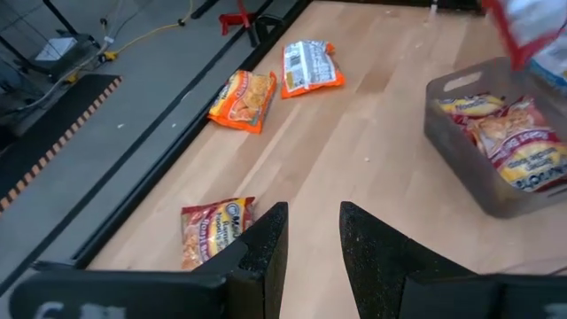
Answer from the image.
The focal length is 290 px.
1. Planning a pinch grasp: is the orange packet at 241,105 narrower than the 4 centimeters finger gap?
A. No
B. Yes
A.
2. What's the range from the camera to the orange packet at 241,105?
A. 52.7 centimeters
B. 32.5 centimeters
A.
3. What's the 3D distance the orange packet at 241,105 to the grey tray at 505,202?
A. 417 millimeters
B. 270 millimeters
A.
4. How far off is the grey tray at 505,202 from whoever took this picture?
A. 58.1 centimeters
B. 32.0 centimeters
B.
